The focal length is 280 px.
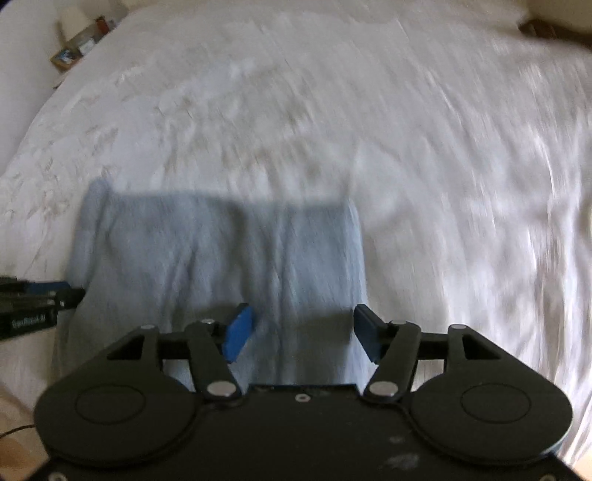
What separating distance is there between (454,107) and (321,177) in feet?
0.615

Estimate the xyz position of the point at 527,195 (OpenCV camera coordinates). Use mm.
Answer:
(220, -54, 202)

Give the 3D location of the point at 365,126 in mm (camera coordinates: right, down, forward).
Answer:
(63, -123, 253)

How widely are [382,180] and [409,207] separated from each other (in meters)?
0.033

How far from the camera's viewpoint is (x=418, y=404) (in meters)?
0.050

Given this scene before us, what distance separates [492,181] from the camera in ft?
0.698

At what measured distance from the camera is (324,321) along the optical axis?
171 millimetres

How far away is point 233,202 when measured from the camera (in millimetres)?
237

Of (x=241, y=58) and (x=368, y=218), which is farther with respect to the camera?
(x=241, y=58)

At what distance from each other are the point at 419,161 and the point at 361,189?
0.066 m

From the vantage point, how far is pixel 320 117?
0.267 meters

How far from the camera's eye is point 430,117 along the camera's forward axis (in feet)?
0.819

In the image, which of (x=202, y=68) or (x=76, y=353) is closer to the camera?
(x=76, y=353)

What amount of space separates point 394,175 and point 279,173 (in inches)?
4.02

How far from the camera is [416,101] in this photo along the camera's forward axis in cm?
26.1

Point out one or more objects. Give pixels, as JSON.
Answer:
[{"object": "pants", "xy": [221, 252]}]

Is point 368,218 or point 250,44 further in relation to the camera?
point 250,44

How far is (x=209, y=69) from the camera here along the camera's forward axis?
1.184ft
